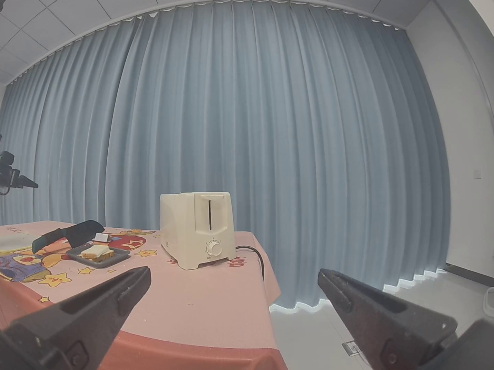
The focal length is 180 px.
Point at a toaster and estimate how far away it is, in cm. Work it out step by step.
Location: (195, 220)
Edge pixels: (194, 192), (199, 264)
Apparent span = sqrt((199 - 194)^2 + (264 - 192)^2) = 72 px
True span ≈ 15.2 cm
Distance from the camera = focal length * true span / apparent span = 180 * 15.2 / 72 = 38.0 cm
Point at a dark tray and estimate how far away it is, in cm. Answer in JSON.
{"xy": [119, 253], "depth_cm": 40.1}
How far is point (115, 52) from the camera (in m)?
1.373
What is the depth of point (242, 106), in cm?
128.6
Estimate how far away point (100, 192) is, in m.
1.262
